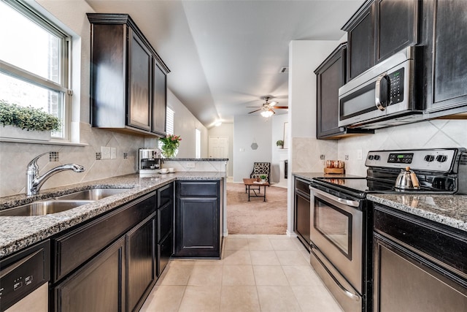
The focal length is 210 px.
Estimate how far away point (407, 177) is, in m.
1.347
